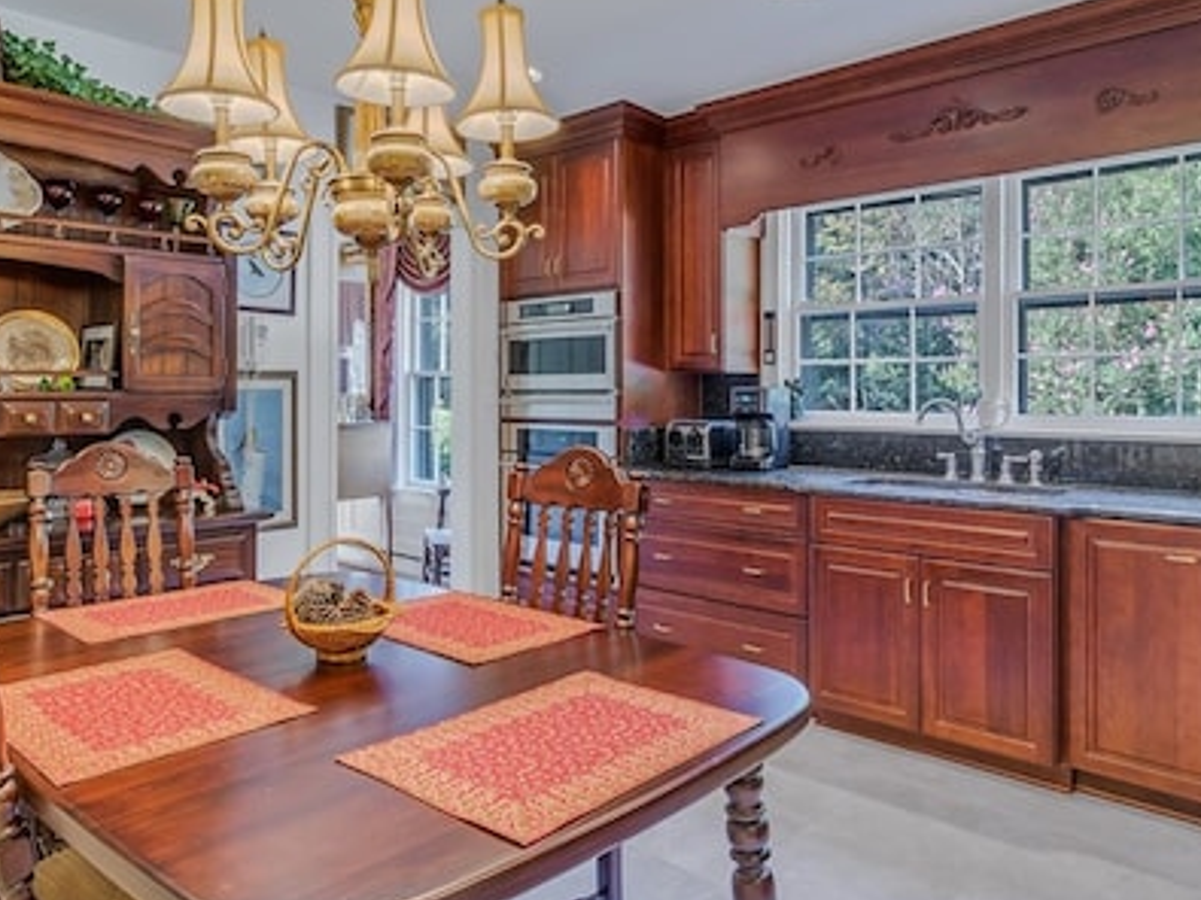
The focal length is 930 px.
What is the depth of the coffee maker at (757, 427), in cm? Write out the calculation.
Endpoints: (761, 385), (761, 470)
True size ≈ 37.5 cm
Apparent size = 470 − 385 = 85 px
Distance from the camera = focal length × true size / apparent size = 930 × 37.5 / 85 = 410.3 cm
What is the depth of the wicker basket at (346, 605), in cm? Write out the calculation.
Endpoints: (339, 536), (339, 665)
True size ≈ 24.5 cm
Apparent size = 665 − 536 = 129 px
Distance from the camera = focal length × true size / apparent size = 930 × 24.5 / 129 = 176.6 cm
